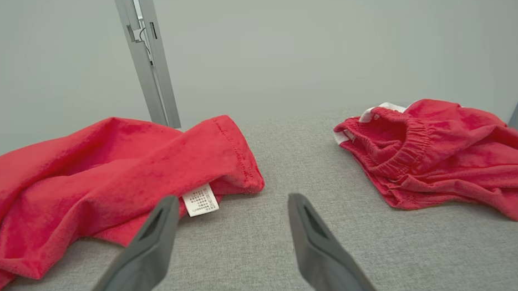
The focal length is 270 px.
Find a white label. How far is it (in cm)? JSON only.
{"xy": [199, 199], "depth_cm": 23.3}
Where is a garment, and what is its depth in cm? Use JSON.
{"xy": [76, 187], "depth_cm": 22.9}
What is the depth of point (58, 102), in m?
0.71
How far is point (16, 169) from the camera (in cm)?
25.2
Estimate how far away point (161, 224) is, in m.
0.09
